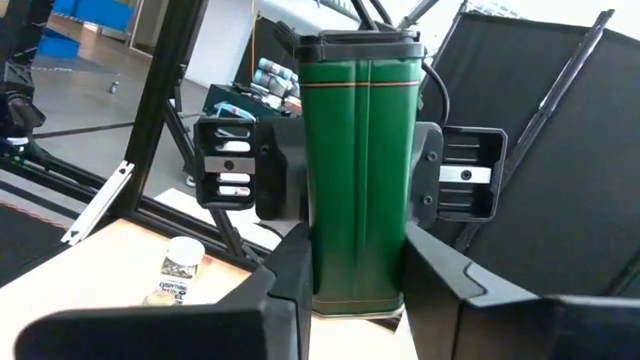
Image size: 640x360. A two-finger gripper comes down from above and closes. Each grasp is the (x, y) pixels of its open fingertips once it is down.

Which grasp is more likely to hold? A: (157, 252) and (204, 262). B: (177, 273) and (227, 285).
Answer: A

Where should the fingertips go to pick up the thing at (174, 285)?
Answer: [[151, 264], [202, 279]]

